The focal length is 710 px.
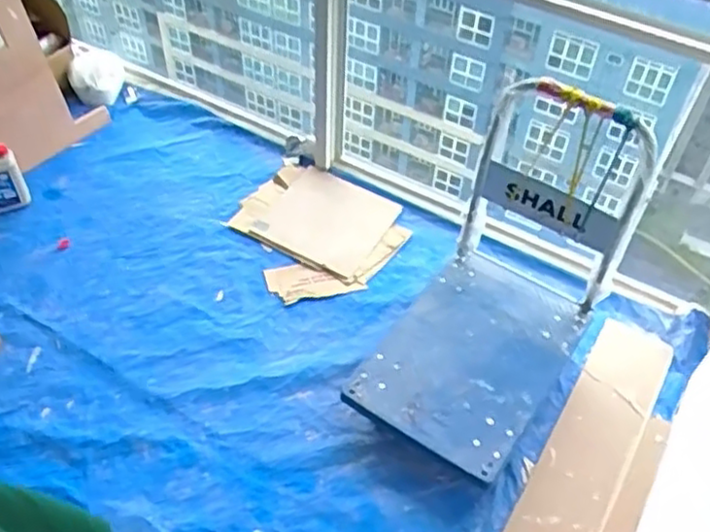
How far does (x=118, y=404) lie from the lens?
77.62 inches

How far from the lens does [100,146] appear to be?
265.3 cm

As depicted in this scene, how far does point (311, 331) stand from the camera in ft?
7.49

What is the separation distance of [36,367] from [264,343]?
655 mm

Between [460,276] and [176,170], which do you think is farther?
[176,170]

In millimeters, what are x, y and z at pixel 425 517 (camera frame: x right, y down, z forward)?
(188, 668, 1892)

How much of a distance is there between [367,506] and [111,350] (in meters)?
0.86

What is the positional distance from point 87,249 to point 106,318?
0.33 m

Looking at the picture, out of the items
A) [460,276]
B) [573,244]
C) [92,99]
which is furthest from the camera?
[92,99]

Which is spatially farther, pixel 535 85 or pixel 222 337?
pixel 222 337

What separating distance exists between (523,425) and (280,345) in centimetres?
77.2

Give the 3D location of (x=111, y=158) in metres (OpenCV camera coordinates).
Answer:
(-0.894, -0.394, 2.619)

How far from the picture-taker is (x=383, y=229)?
264.5 centimetres

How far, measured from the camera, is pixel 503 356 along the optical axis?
214.6 centimetres

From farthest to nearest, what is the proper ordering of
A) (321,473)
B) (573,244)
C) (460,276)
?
(460,276) > (573,244) > (321,473)

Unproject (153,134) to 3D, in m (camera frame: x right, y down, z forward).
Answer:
(-0.770, -0.504, 2.736)

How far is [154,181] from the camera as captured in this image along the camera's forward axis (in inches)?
102.54

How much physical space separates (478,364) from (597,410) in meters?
0.40

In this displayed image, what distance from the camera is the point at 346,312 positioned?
231.1cm

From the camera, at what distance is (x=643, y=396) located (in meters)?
2.16

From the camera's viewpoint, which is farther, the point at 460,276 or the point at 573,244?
the point at 460,276

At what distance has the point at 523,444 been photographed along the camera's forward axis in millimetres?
1993

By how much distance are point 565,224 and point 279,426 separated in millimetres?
1019
